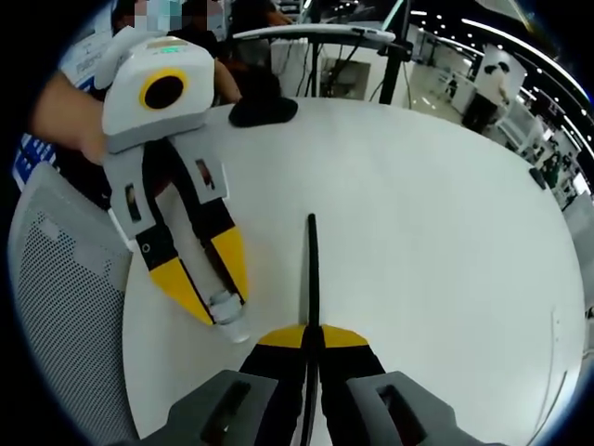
Say whether point [191, 247] is located less than 300 mm from the camera that shot this. yes
Say whether point [387, 299] is located less than 90 mm from the camera that shot this. no
Say whether point [263, 189] is located less than 100 mm from the camera that shot this. no
